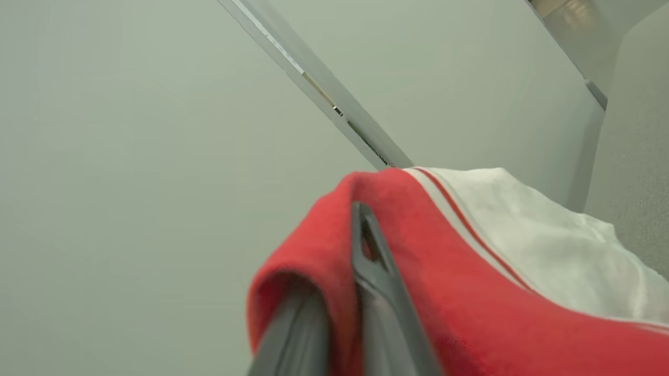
Q1. How long would a straight line from the spot at (532,136) to the spot at (204,171) be? (in millimeters) Leave out the unit.
A1. 877

Q2. What's the distance from my viewpoint to the spot at (33,304)? (in millimeters) Leave out the unit.
A2. 414

Q3. Say how far the spot at (231,115) is from the spot at (592,27). (in millimeters) Leave out the unit.
A3. 2911

Q4. Is the spot at (204,171) more than 1000 mm from where the picture was taken?
A4. no

Q5. How much distance separates the camera from the spot at (532,136)? (in millimeters) Leave out the unit.
A5. 1030

